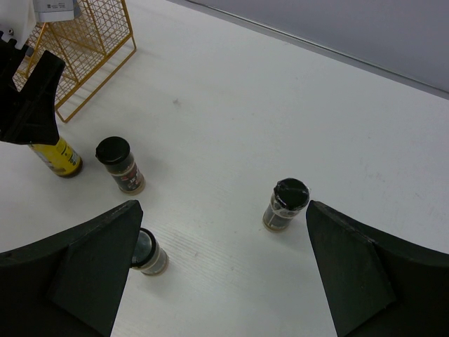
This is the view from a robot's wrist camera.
Prompt: Is the slim yellow bottle within a radius of 15 cm around the gripper fingertips? Reply YES or NO.
Response: NO

Prompt: Tell me the sideways offset of the black lid at (113, 150) relative to the end effector. Measure in centimeters. No need to be exact. Answer in a sentence.
Response: The arm's lateral step to align the jaws with the black lid at (113, 150) is 13 cm left.

Prompt: What advance is still needed to bring the fingertips level with the black lid at (113, 150) in centimeters? No need to be exact. Answer in a sentence.
Response: The black lid at (113, 150) lies ahead of the gripper tips, along the gripper axis, by 15 cm.

